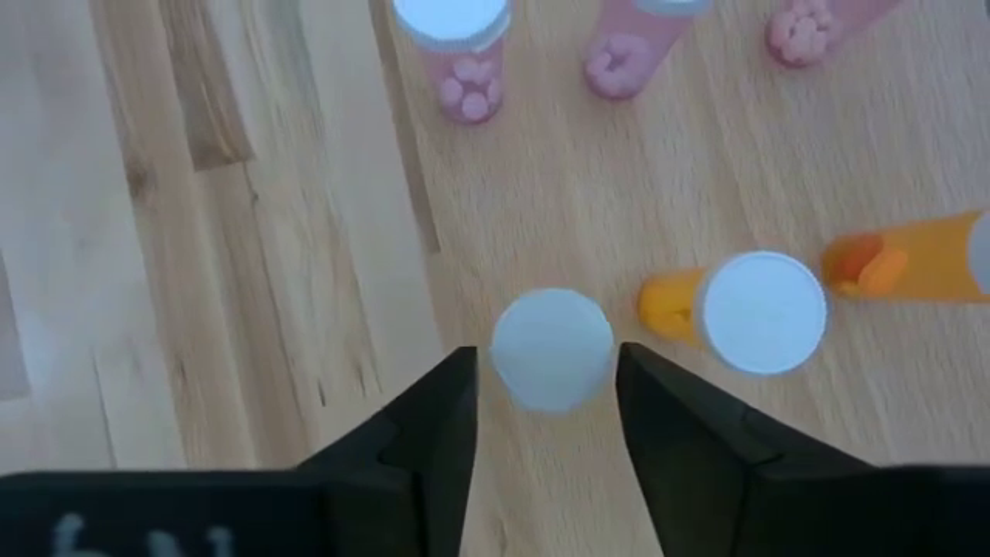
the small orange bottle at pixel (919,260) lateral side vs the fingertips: Right
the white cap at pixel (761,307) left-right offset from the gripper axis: 4.4 centimeters right
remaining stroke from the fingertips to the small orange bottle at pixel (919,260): 3.3 centimeters
